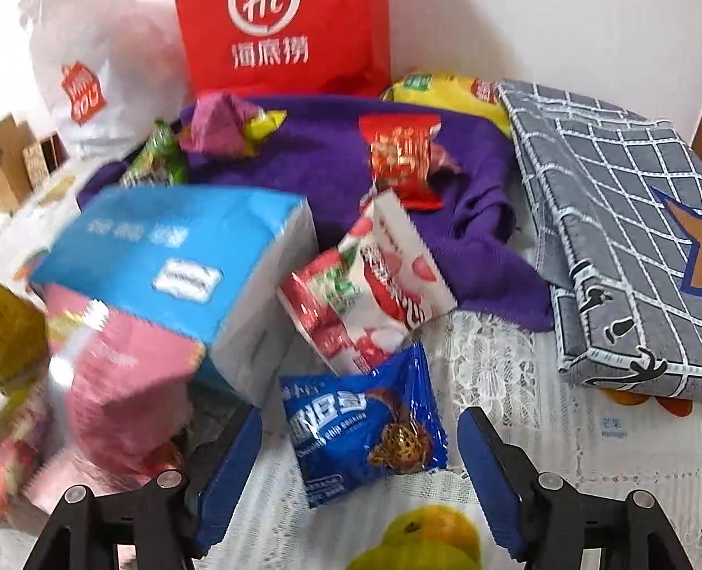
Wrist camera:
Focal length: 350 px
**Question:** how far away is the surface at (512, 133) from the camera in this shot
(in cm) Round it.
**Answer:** 27 cm.

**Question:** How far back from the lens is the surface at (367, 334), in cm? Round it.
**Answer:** 14 cm.

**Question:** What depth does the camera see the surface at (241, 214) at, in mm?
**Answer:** 142 mm.

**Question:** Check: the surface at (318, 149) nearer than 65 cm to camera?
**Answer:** Yes.

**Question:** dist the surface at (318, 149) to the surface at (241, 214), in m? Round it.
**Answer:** 0.19 m.

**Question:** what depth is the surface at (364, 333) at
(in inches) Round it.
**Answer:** 5 in.

